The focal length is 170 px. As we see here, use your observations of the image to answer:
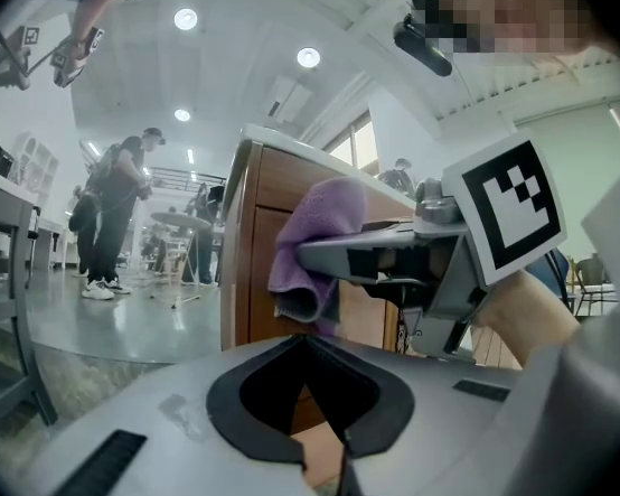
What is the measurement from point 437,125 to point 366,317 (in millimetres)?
3098

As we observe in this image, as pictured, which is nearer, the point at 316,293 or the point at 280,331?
the point at 316,293

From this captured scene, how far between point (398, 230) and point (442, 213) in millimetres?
34

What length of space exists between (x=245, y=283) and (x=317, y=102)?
5.76 m

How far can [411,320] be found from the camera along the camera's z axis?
0.412 ft

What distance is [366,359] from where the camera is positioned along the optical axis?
0.07 m

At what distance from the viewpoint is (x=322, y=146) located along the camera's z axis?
5231mm

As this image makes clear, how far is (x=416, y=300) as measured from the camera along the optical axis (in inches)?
4.89

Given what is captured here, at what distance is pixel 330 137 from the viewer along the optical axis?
15.853 ft

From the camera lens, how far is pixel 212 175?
5.34 m

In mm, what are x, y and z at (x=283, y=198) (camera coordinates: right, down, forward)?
(-28, -53, 176)

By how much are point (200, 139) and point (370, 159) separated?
18.718 feet

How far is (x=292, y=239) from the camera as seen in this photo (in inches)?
5.57

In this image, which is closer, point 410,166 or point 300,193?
point 300,193

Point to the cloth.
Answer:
[316,235]

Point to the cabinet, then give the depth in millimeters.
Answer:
(264, 258), 161 millimeters

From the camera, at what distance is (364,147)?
3.79 m

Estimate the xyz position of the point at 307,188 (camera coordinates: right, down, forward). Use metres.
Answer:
(-0.003, -0.070, 0.192)

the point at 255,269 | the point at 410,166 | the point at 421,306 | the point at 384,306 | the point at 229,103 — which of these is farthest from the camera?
the point at 229,103
